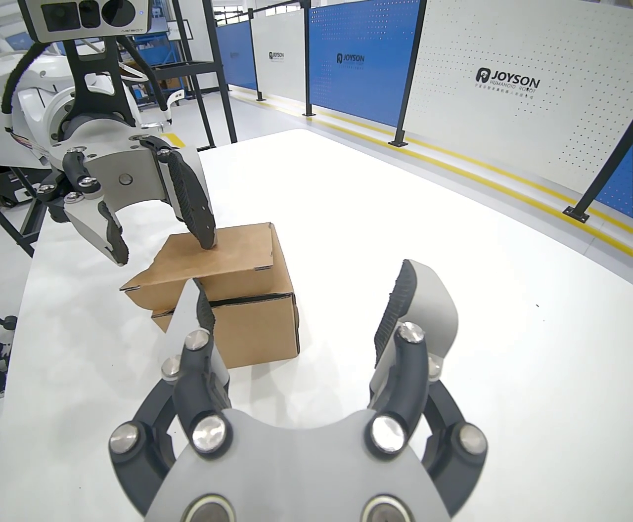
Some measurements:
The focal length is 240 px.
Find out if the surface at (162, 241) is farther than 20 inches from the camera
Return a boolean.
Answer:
False
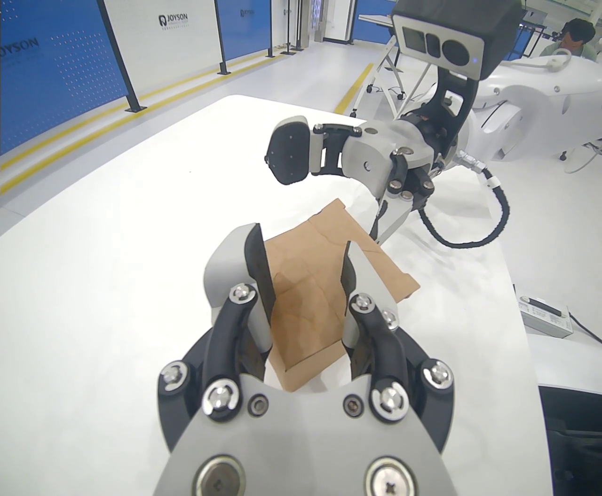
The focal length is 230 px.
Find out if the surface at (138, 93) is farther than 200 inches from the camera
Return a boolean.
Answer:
False
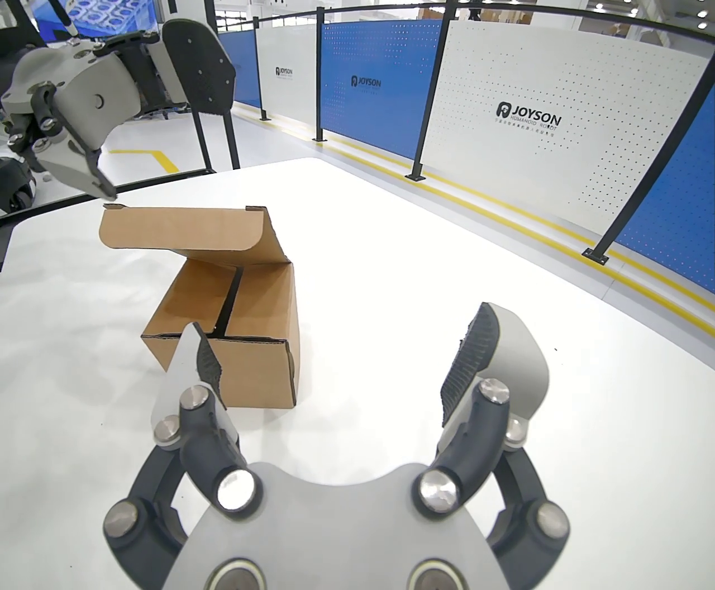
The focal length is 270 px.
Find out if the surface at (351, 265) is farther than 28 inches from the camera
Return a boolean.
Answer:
False
